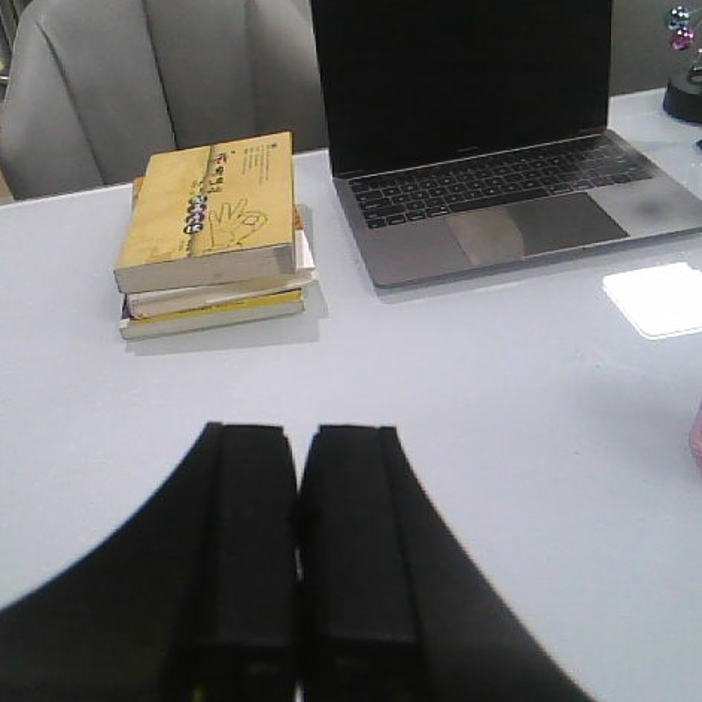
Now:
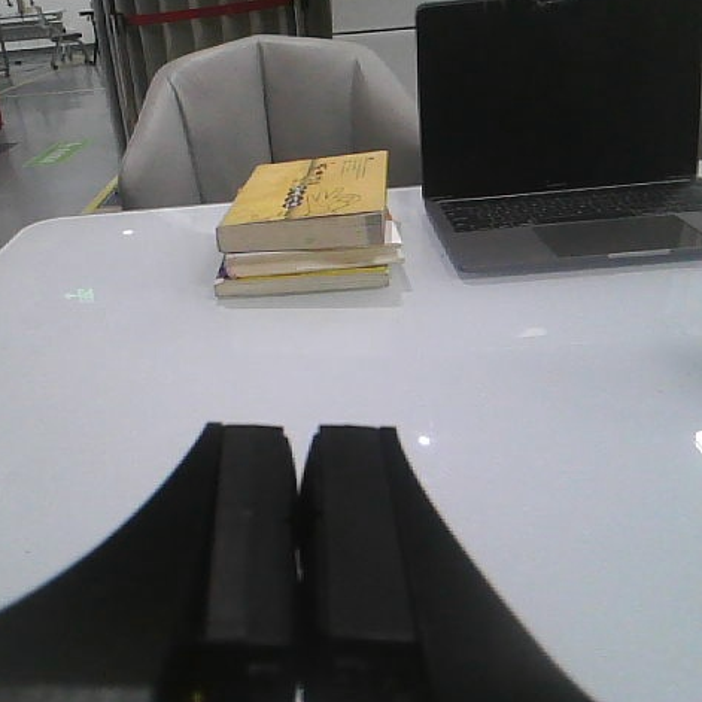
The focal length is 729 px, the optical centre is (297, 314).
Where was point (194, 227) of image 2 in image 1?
[91, 224]
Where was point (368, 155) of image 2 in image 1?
[270, 140]
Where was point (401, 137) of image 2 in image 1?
[302, 73]
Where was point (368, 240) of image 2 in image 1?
[279, 270]
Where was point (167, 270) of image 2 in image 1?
[67, 298]
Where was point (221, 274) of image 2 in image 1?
[125, 314]
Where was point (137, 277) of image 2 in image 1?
[35, 311]
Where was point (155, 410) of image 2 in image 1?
[73, 520]
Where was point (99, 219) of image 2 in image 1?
out of view
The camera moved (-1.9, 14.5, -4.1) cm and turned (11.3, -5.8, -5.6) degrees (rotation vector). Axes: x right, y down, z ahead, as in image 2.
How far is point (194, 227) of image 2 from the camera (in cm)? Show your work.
Match in image 1: (91, 224)
Lens distortion: small
Corrected for the turn = (91, 224) rotated by (-11.3, 5.8, 5.6) degrees = (172, 353)
Shift in y = 353 - 227 = 126 px
Pixels from centre = 353 - 314 = 39 px
Depth = (focal length * move down - pixels from centre * move ahead) / shift = (729 * 14.5 - 39 * (-4.1)) / 126 = (10570.5 - (-159.9)) / 126 = 10730.4 / 126 = 85.2 cm
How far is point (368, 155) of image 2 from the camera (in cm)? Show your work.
Match in image 1: (270, 140)
Lens distortion: small
Corrected for the turn = (270, 140) rotated by (-11.3, 5.8, 5.6) degrees = (354, 288)
Shift in y = 288 - 155 = 133 px
Pixels from centre = 288 - 314 = -26 px
Depth = (focal length * move down - pixels from centre * move ahead) / shift = (729 * 14.5 - (-26) * (-4.1)) / 133 = (10570.5 - 106.6) / 133 = 10463.9 / 133 = 78.7 cm
